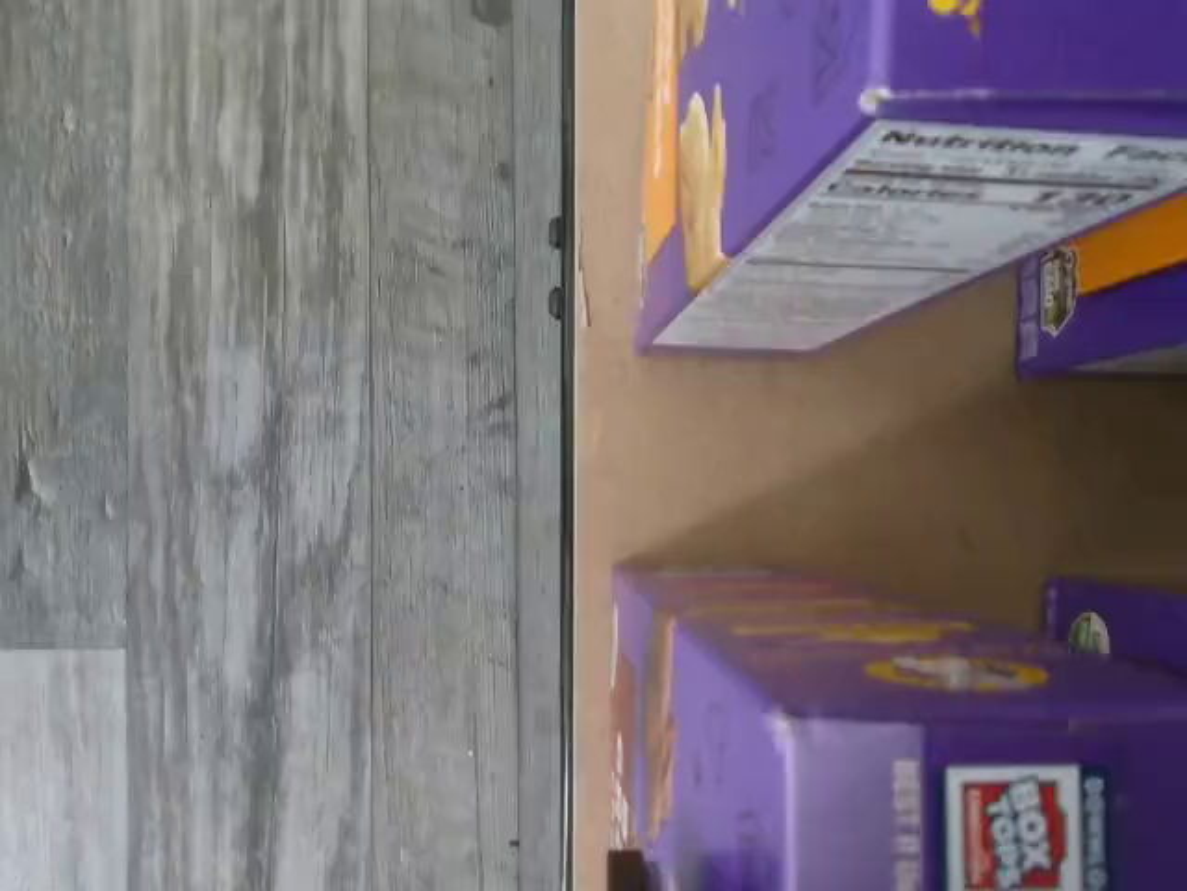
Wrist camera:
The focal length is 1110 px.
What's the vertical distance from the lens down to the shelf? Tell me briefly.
The camera is at 304 millimeters.
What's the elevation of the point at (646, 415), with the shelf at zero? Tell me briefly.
It's 0 millimeters up.
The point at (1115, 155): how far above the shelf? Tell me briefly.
It's 189 millimeters up.
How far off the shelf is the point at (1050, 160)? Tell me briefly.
Its height is 187 millimeters.
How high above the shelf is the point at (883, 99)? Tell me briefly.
Its height is 199 millimeters.
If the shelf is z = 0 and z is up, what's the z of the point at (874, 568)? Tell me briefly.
It's 0 millimeters up.
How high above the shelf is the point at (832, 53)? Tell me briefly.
Its height is 187 millimeters.
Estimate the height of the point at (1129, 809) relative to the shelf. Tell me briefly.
It's 198 millimeters up.
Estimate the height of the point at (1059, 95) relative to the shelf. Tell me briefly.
Its height is 200 millimeters.
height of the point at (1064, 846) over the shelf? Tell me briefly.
It's 198 millimeters up.
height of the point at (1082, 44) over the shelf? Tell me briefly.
It's 201 millimeters up.
